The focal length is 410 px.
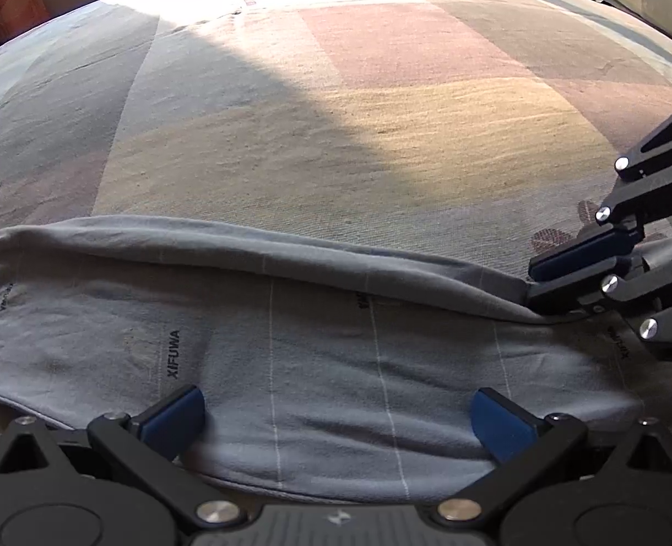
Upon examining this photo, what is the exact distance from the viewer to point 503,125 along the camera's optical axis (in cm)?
25.1

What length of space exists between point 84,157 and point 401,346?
9.96 inches

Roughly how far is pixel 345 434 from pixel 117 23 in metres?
0.70

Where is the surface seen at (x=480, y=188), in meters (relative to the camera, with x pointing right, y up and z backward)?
(0.079, 0.047, -0.213)

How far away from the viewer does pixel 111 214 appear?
0.21m

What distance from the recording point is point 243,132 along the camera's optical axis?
0.25 m

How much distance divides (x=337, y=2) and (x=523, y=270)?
434 mm

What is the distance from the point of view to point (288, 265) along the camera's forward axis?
172 millimetres

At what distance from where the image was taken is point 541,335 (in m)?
0.16

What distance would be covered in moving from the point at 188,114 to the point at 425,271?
0.21 metres

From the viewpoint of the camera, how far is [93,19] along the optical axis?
59.8 centimetres

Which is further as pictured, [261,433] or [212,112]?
[212,112]

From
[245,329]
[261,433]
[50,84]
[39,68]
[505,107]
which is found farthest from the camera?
[39,68]

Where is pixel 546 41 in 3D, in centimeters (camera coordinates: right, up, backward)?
(23.4, 26.3, -36.4)

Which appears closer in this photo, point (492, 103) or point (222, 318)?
point (222, 318)

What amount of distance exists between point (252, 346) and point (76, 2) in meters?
2.26

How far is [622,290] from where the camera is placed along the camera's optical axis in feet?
0.41

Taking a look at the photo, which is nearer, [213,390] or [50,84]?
[213,390]

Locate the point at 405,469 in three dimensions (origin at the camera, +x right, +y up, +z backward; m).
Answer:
(0.024, -0.067, -0.128)

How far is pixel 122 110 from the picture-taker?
28.6 centimetres

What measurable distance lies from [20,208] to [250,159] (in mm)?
171

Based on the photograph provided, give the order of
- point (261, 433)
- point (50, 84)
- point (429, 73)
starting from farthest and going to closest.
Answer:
point (50, 84) > point (429, 73) > point (261, 433)

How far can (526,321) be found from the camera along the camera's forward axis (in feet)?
0.53
